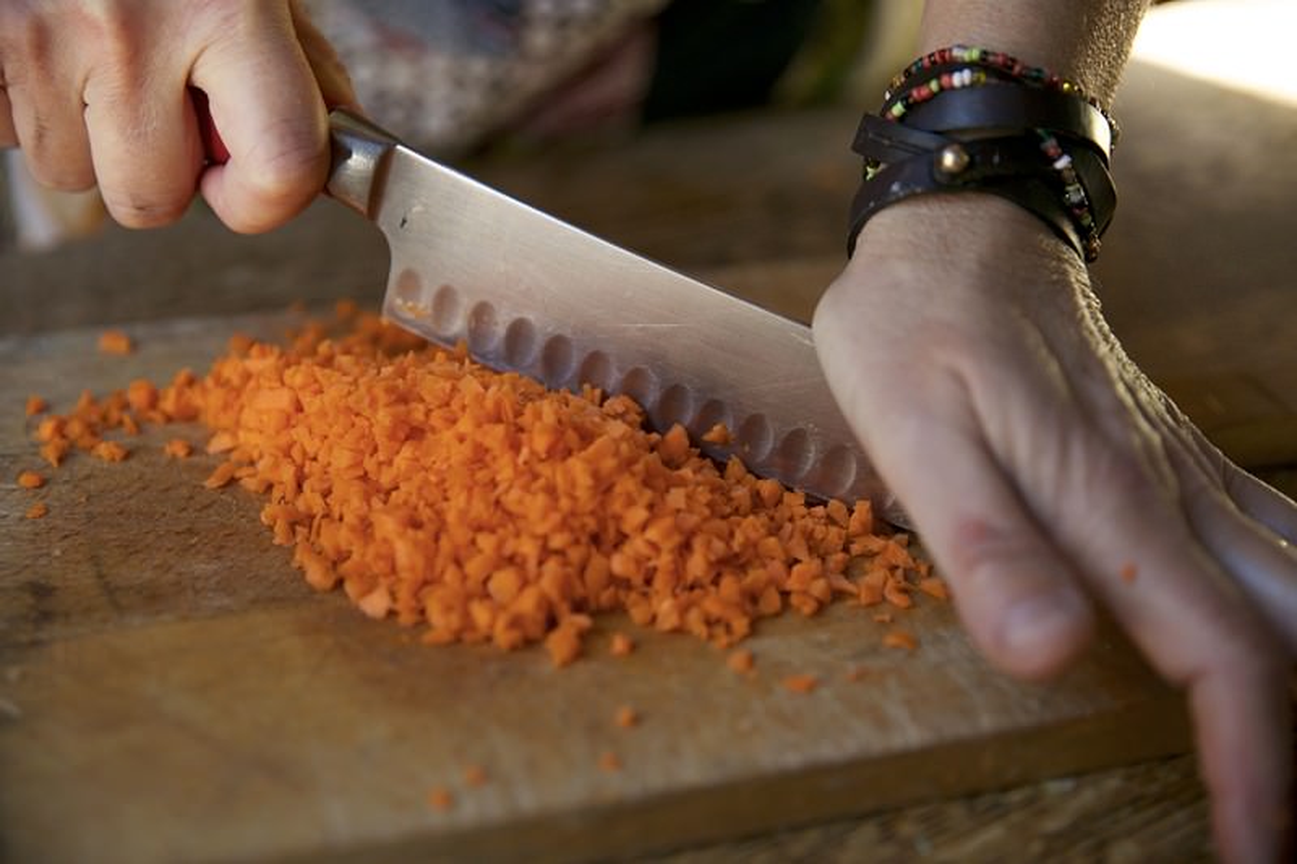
If you measured the carrot pile with a tape, what would you get along its longest side, in cm? -> Best guess, 19 centimetres.
What's the z-distance of the chef's knife from the camera, in cm? -> About 45 centimetres from the camera.
How far does the camera sit from the carrot pile, in cm? -> Looks like 40 centimetres.
